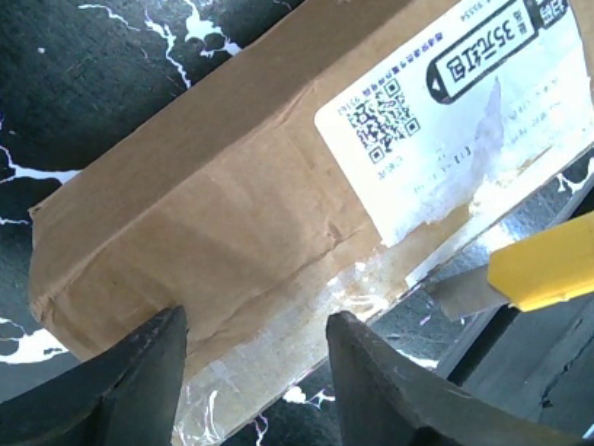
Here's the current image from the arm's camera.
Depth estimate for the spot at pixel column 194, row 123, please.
I'd estimate 15.0 cm.
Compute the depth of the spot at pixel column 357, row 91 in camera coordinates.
The camera is 14.2 cm from the spot at pixel column 357, row 91.
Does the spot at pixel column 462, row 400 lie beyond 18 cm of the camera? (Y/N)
N
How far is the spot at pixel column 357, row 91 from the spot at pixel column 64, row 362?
~15.3 cm
